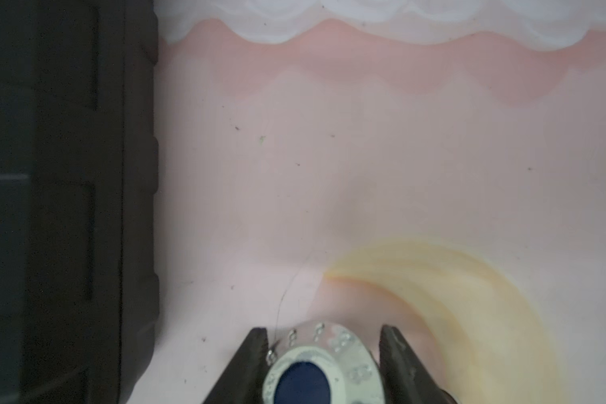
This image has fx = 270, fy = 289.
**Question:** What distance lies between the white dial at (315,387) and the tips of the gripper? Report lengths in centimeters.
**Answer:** approx 2.6 cm

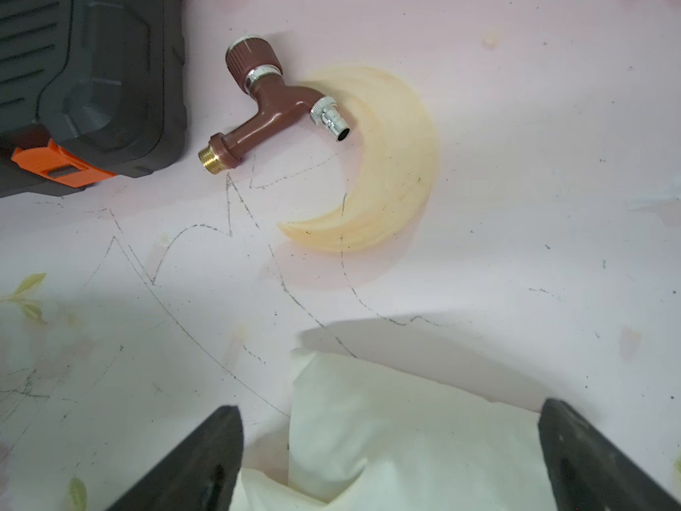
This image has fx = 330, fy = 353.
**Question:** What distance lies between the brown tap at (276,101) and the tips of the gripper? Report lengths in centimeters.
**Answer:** approx 23.9 cm

